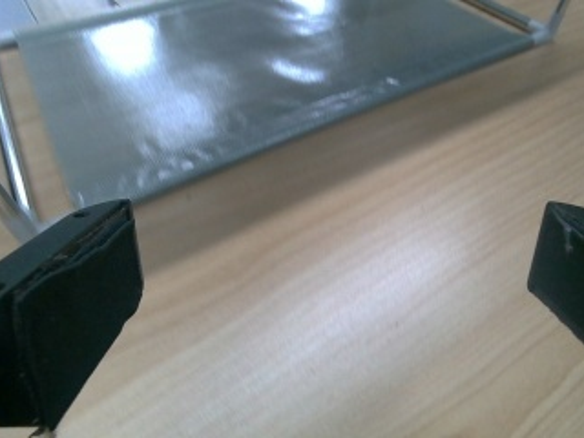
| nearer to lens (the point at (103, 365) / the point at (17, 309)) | The point at (17, 309). |
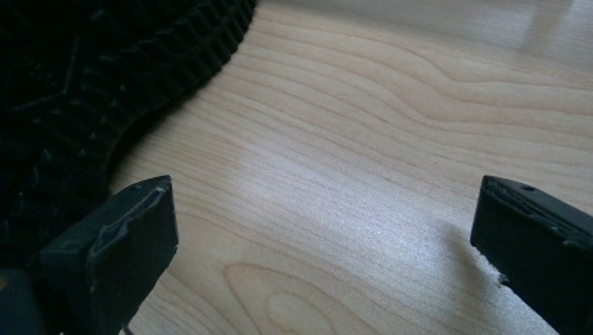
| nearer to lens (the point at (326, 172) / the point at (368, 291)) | The point at (368, 291). |
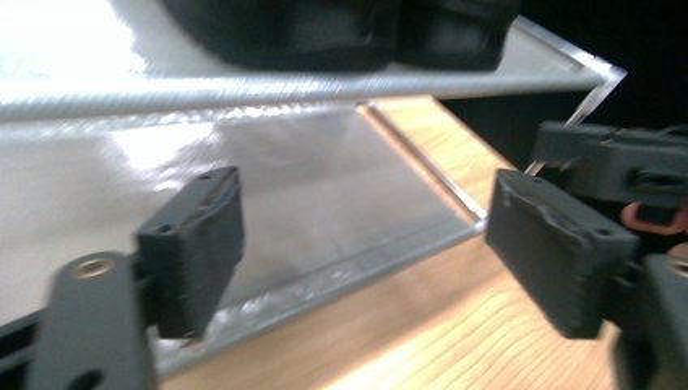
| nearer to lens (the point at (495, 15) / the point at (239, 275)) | The point at (495, 15). |
